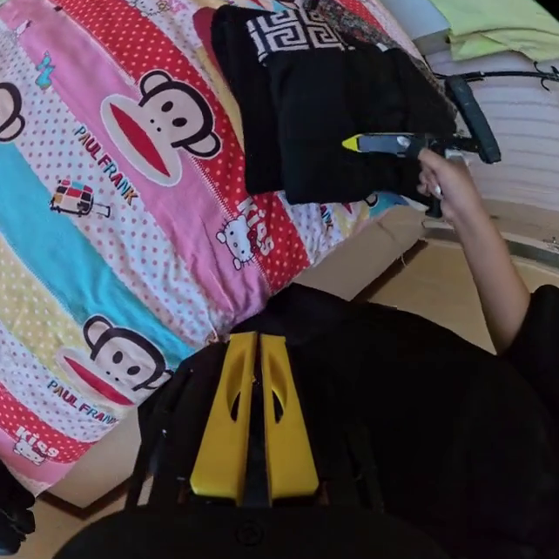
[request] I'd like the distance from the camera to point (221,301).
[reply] Roughly 14.6 in from the viewpoint.
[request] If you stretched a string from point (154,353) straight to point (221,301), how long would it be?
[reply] I get 5.2 in.
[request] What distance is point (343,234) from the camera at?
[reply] 18.8 in.
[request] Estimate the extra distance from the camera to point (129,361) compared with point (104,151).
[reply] Point (129,361) is 1.7 in farther back.
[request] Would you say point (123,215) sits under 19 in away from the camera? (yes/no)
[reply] yes
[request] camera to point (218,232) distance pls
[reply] That's 14.1 in.
